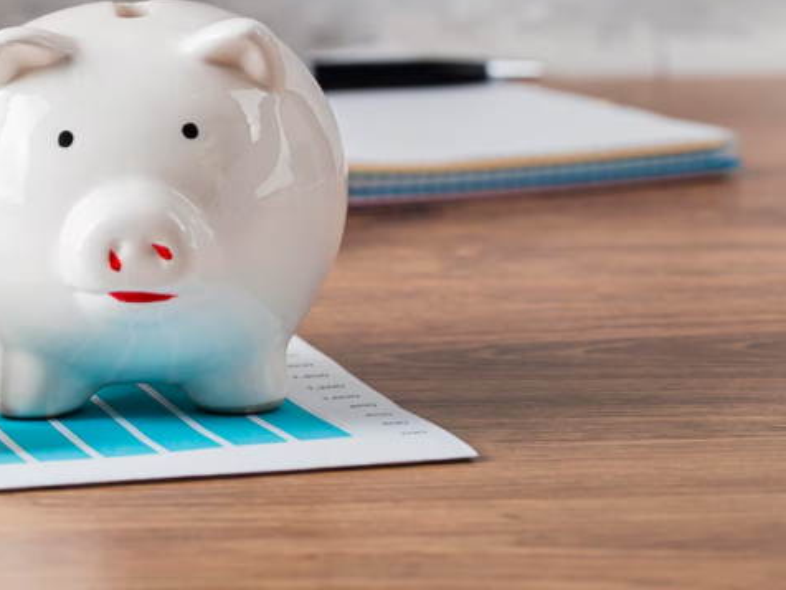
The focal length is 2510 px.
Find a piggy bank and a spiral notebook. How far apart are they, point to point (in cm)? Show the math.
Piggy bank: at (136, 205), depth ≈ 53.9 cm
Spiral notebook: at (512, 142), depth ≈ 82.3 cm
Gap in the image plane ≈ 12.5 cm
Depth gap = 82.3 - 53.9 = 28.4 cm
Distance = √(gap in the image plane² + depth gap²) = √(12.5² + 28.4²) = 31.0 cm
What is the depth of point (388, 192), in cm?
78.9
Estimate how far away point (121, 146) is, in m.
0.54
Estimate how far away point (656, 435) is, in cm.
56.7
